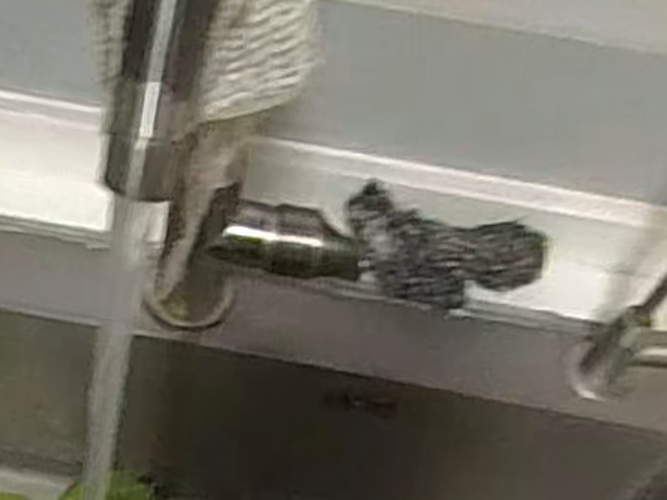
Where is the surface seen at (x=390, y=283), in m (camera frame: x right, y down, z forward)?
(0.034, 0.022, 0.652)

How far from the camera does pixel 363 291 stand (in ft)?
2.137

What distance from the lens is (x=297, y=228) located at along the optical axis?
562 millimetres

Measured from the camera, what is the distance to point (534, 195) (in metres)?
0.667

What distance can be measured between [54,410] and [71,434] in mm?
25

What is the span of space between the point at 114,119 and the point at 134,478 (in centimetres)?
49.9

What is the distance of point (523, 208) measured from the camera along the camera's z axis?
0.668 m

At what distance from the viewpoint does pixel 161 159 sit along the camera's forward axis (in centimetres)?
28.0

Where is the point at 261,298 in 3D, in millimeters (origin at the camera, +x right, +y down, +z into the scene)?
(-45, 30, 619)

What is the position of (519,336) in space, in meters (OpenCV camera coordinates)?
(0.115, 0.056, 0.658)

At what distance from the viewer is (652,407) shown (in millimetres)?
651

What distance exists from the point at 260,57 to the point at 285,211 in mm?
270

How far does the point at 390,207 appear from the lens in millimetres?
644

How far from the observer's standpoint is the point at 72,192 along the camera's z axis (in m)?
0.678

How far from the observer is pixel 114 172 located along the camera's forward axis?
0.282 m
